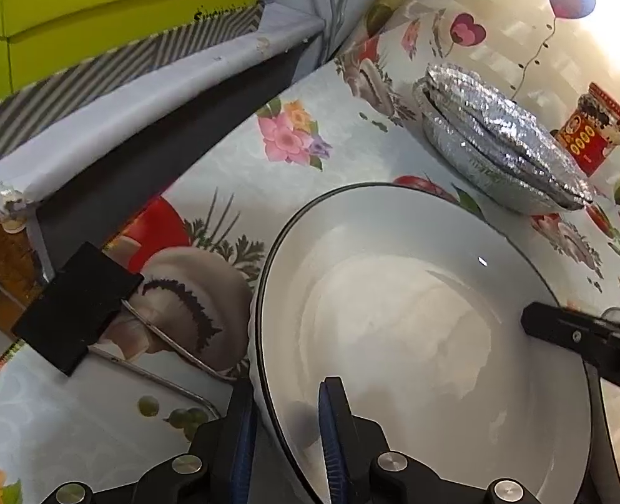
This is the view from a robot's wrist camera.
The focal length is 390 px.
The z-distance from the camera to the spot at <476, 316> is 0.189 m.
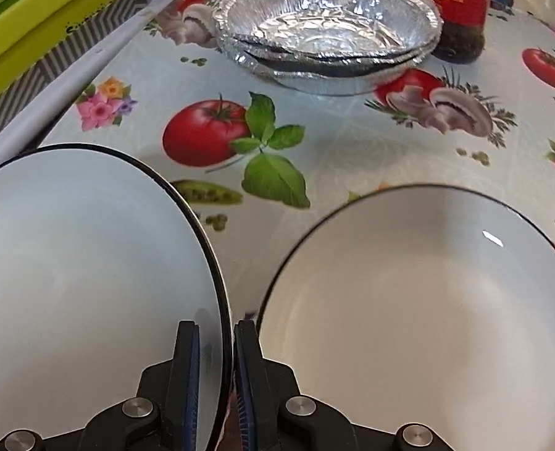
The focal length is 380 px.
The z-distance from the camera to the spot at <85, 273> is 0.151 m.
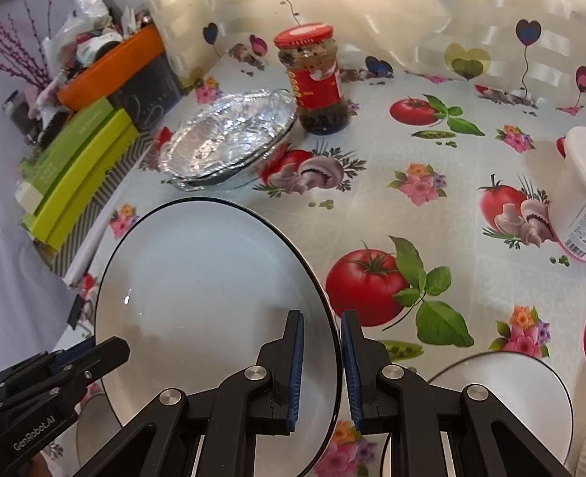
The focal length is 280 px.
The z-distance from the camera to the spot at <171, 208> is 0.160 m.
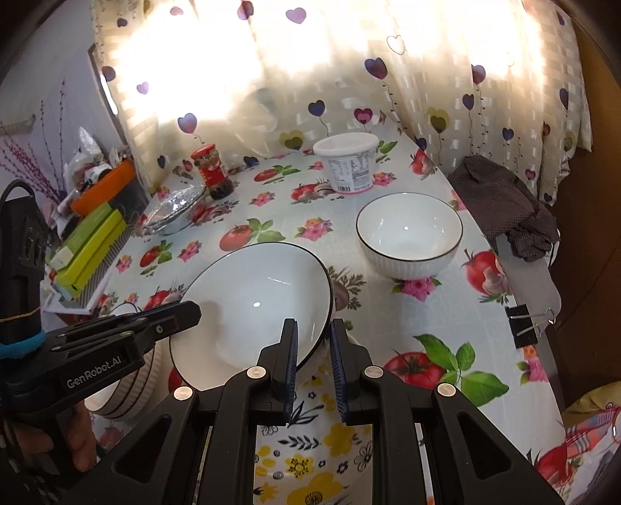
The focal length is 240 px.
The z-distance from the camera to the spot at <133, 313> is 0.136 m.
